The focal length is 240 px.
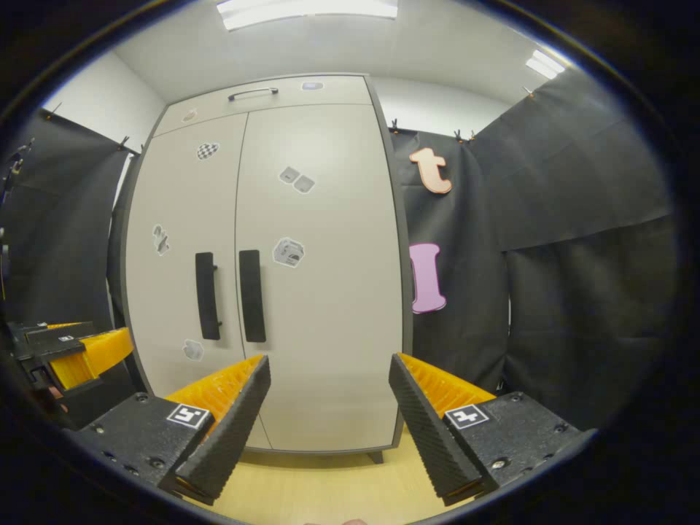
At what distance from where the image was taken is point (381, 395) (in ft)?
1.150

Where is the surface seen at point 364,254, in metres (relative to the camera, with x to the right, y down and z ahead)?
(0.022, -0.015, 0.360)

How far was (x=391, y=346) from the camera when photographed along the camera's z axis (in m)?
0.356

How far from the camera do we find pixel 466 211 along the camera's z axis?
0.935m

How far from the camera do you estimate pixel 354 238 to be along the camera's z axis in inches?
14.15

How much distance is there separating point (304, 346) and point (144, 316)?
307 mm

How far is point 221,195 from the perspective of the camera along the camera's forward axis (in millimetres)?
336

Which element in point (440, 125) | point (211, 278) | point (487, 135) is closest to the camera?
point (211, 278)

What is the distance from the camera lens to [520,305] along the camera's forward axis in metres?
0.761

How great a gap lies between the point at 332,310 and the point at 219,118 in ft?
1.655

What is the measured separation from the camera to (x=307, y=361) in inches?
13.24

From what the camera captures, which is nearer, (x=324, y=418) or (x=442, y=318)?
(x=324, y=418)

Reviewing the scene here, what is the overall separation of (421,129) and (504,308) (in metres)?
1.093

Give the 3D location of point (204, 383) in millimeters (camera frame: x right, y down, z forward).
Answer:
(-76, 74, 90)

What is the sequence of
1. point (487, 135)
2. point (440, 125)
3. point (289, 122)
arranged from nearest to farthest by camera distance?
point (289, 122) < point (487, 135) < point (440, 125)

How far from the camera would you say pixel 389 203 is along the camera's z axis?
373mm

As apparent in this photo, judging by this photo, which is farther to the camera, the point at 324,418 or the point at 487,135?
the point at 487,135

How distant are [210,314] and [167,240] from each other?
17.2 centimetres

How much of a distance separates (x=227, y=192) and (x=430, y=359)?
942 millimetres

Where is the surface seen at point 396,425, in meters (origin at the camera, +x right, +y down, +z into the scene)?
(0.103, 0.366, 0.353)

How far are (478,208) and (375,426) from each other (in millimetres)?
1007

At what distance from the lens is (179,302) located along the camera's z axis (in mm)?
312

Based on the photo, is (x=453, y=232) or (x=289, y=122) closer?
(x=289, y=122)
